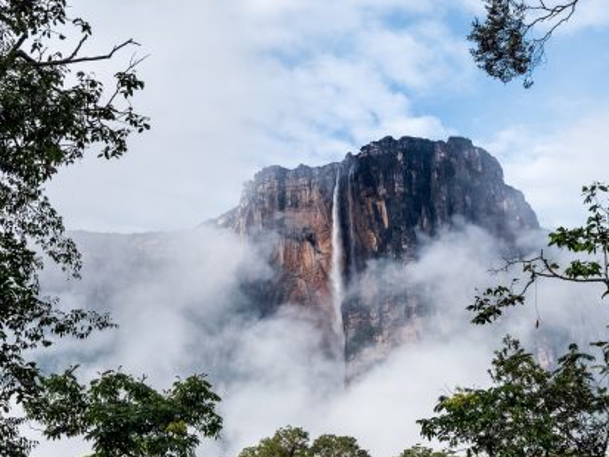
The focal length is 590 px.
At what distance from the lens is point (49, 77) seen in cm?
968

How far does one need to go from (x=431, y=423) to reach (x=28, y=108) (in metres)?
7.59

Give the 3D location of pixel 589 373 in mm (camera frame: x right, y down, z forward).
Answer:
(5235, 2672, 10666)

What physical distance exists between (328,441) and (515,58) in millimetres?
34084

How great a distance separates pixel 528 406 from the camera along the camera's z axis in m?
9.41

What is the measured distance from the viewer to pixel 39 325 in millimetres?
10024

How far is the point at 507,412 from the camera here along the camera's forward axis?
30.1ft

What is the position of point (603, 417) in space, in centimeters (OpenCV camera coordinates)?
(534, 338, 1031)

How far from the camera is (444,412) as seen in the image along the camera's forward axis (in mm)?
9884

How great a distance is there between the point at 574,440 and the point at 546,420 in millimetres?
1327

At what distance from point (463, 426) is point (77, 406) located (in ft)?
20.8

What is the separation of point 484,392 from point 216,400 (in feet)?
16.2

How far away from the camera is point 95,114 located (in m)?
9.68

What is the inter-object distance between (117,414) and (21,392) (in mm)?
1608

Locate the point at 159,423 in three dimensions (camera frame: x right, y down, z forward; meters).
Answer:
(-2.43, 3.31, 9.99)

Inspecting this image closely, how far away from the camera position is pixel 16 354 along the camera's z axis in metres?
9.64

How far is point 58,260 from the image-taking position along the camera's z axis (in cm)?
1049

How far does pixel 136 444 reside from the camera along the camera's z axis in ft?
32.1
